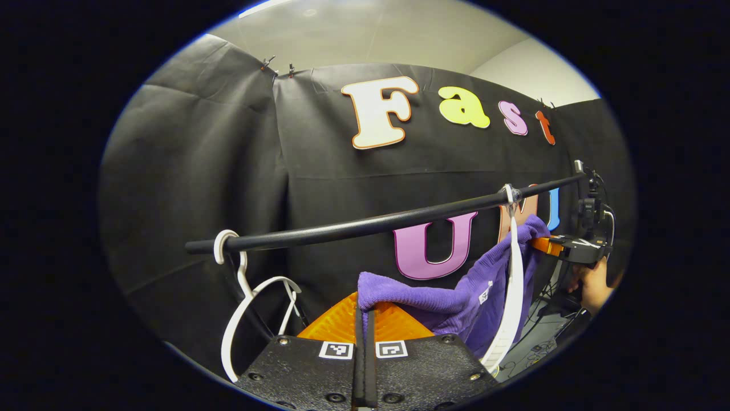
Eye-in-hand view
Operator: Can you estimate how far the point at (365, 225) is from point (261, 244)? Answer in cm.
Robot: I'd say 9 centimeters.
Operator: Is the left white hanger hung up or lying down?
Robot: Hung up on the rail
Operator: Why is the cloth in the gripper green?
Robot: The cloth held by the gripper is purple, not green.
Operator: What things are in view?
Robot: Rail, white hangers, purple cloth, colourful letters, black backdrop, grippers, a hand
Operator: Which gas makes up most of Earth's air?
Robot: Nitrogen
